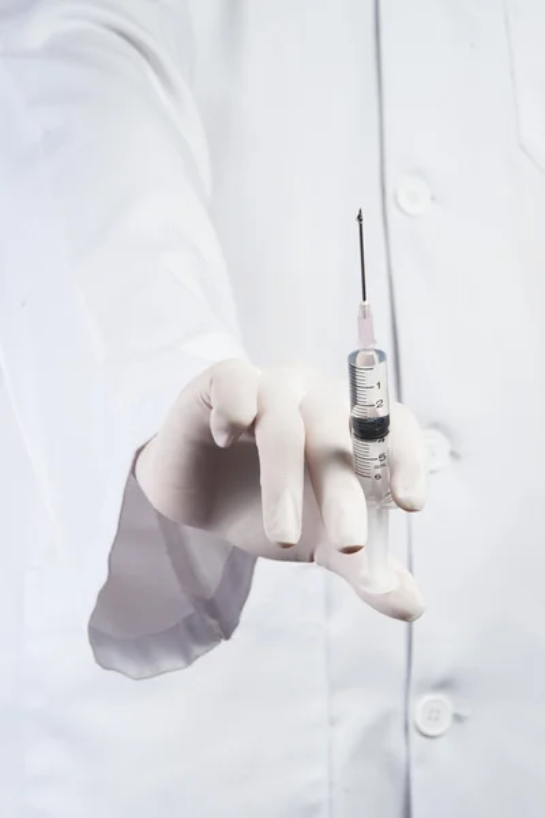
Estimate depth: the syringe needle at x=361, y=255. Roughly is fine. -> 51 cm
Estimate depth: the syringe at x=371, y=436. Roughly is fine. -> 49 cm
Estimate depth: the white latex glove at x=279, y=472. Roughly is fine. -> 48 cm
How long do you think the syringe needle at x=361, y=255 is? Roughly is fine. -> 3 cm
